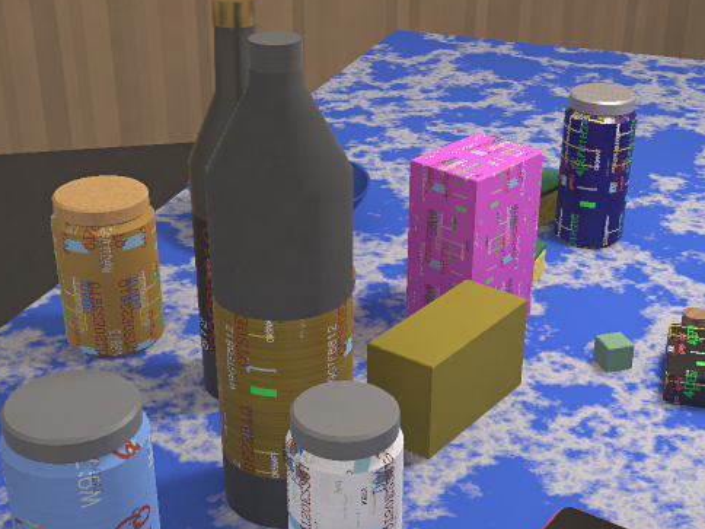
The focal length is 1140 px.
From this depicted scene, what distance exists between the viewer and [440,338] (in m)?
0.813

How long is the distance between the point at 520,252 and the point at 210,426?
0.299 meters

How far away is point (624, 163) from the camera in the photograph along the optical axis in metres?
1.097

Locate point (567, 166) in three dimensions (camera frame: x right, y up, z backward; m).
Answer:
(0.208, 0.095, -1.110)

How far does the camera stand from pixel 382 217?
1.203 meters

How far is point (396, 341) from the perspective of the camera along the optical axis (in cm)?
80.9

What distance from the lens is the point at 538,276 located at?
42.01 inches

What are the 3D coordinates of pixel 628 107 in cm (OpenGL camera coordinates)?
(25.9, 14.7, -107.5)

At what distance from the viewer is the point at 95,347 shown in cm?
93.1

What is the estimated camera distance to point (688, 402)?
2.864 feet

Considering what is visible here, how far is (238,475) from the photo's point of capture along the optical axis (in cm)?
73.9
